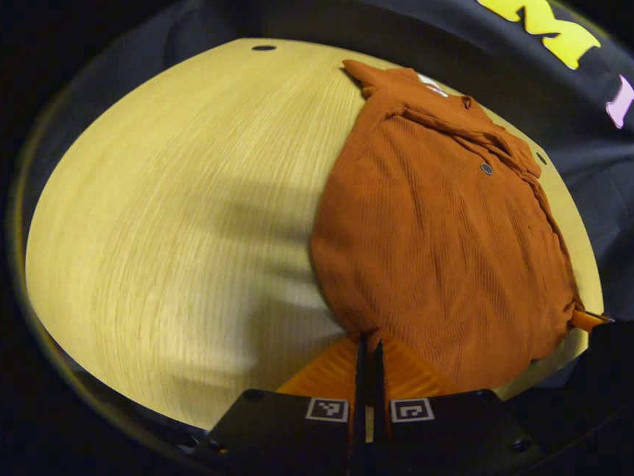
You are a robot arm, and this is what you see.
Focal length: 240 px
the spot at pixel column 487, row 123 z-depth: 297 mm
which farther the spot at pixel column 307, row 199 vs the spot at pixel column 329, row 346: the spot at pixel column 307, row 199
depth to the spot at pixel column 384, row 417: 58 mm
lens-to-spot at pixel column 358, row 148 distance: 203 mm
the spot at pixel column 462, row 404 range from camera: 49 mm
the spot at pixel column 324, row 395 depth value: 78 mm
